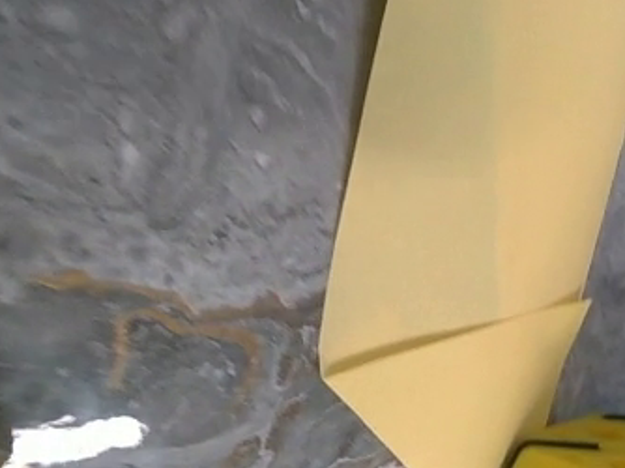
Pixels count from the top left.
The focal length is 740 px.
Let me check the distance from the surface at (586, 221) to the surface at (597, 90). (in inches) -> Around 1.4 in
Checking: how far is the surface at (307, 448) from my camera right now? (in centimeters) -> Around 14.1 cm
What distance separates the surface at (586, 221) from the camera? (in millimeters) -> Around 189 mm
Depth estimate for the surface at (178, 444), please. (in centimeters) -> Around 11.9 cm
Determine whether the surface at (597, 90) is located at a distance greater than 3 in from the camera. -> Yes
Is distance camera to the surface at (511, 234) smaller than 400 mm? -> Yes
